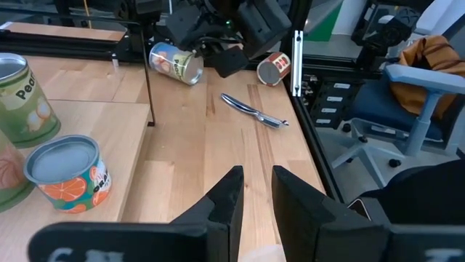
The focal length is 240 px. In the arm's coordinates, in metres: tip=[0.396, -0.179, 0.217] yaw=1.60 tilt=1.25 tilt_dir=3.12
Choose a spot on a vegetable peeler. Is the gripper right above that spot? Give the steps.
Vegetable peeler: pixel (254, 110)
Going straight down, the gripper lands: below the image
Offset right in the image ≈ 0.057 m
Offset up in the image ≈ 0.333 m
Image right, in the arm's axes = (cos(yaw), sin(yaw)) = (cos(1.60), sin(1.60)) = (-0.029, 1.000)
Image up, in the arm's axes = (-sin(yaw), cos(yaw)) = (-1.000, -0.029)
Move = offset right * image right + offset up * image up = 0.057 * (-0.029, 1.000) + 0.333 * (-1.000, -0.029) = (-0.335, 0.047) m
Target = tip + move = (0.396, -0.179) + (-0.335, 0.047) = (0.061, -0.132) m
Length of the move = sqrt((-0.335)^2 + 0.047^2) = 0.338 m
Lined up (within 0.02 m)? 0.338 >= 0.02, so no
